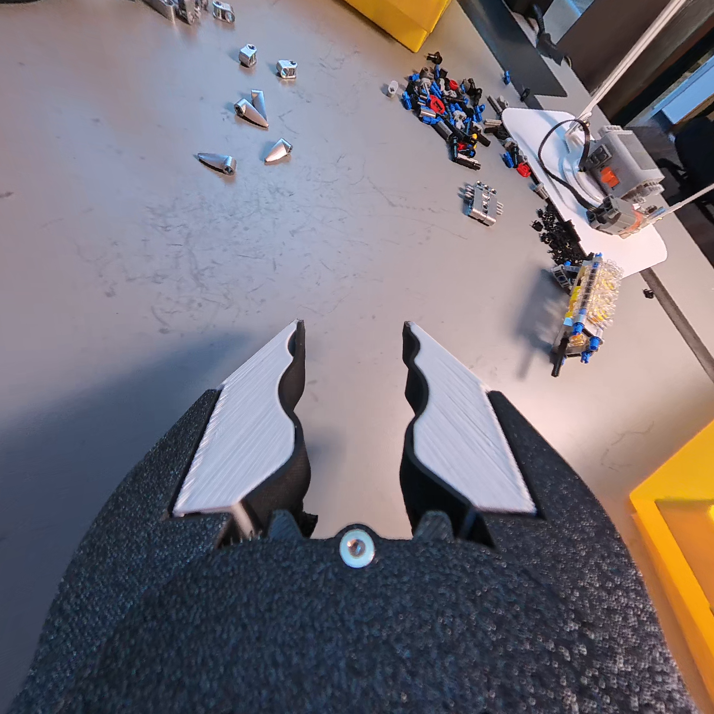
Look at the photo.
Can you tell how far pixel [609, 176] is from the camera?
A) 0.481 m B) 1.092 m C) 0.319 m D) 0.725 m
C)

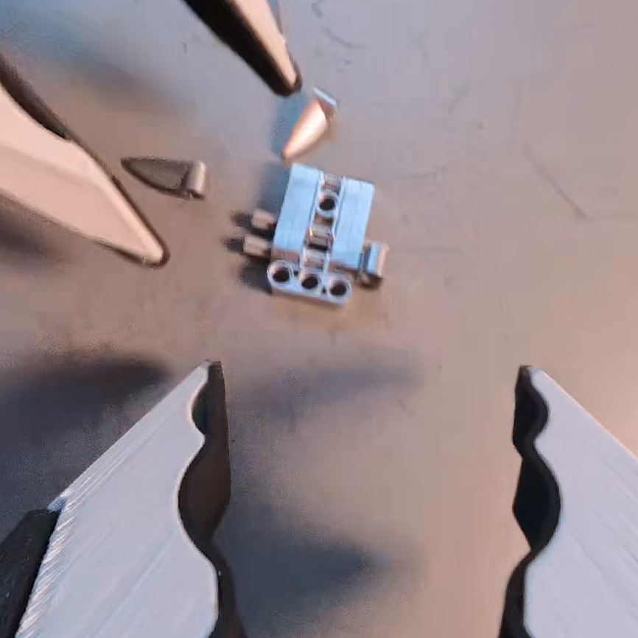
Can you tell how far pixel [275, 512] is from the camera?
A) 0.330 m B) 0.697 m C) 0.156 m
C)

